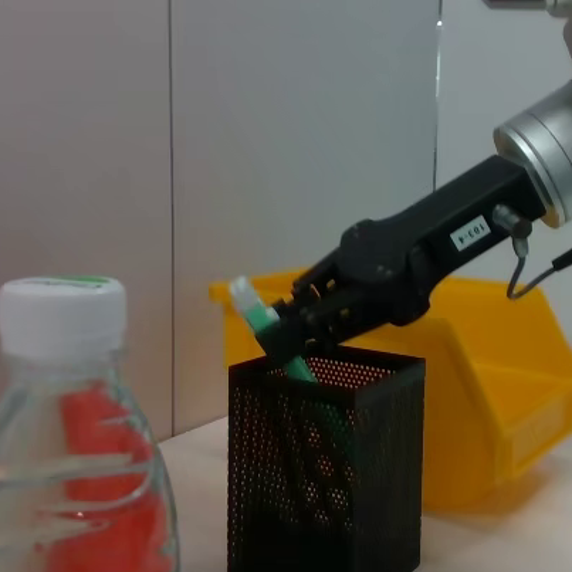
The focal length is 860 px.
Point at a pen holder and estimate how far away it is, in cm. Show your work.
Position in the image: (325, 452)
Edge pixels: (229, 468), (421, 470)
Apparent span = sqrt((421 - 229)^2 + (470 - 468)^2) = 192 px
Actual span ≈ 9.5 cm
Depth = focal length * actual span / apparent span = 860 * 9.5 / 192 = 42.6 cm
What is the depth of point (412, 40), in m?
0.876
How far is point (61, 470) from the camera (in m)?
0.222
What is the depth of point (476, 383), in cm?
48.1
